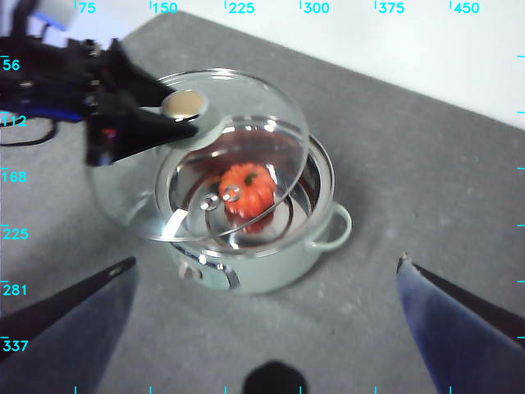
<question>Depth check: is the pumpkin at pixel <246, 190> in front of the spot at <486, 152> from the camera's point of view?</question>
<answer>yes</answer>
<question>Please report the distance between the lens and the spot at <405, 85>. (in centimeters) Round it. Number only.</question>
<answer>77</answer>
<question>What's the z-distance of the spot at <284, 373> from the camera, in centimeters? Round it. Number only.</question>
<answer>47</answer>
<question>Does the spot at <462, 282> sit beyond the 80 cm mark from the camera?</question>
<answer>no</answer>
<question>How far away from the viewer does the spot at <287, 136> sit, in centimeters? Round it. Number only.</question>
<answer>53</answer>
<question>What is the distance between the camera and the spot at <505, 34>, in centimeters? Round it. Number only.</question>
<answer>59</answer>
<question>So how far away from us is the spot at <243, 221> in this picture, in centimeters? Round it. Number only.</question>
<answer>54</answer>
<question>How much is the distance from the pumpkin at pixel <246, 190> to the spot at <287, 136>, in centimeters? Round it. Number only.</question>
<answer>10</answer>
